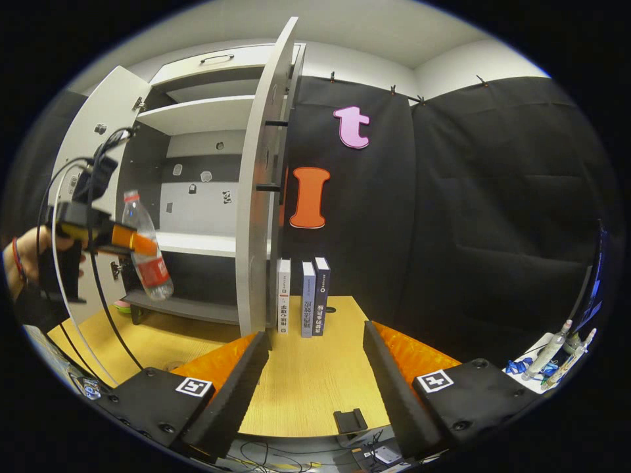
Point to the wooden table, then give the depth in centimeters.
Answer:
[309,387], 39.8 centimeters

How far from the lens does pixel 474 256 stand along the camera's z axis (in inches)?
28.77

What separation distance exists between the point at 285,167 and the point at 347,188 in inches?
21.35

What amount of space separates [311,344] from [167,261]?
0.724 metres

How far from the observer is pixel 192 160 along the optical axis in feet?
2.272

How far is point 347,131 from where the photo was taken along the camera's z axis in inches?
36.09

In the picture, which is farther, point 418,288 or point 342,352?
point 418,288

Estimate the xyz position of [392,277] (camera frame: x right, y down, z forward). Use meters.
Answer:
(0.416, 0.247, 1.051)

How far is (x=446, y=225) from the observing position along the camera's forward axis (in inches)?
34.10

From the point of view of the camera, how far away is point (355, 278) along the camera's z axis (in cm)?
103.6

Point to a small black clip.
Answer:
[350, 420]

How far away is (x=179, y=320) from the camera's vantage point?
0.610m

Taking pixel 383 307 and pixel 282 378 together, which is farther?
pixel 383 307

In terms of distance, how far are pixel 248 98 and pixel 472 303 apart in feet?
3.951

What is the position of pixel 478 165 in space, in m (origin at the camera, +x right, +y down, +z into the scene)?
(0.751, -0.372, 0.689)

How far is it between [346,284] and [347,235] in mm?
284

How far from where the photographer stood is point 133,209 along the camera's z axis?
0.694ft

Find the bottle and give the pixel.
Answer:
(154, 272)

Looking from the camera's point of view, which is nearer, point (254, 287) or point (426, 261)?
point (254, 287)

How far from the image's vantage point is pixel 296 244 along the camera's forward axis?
0.970 metres
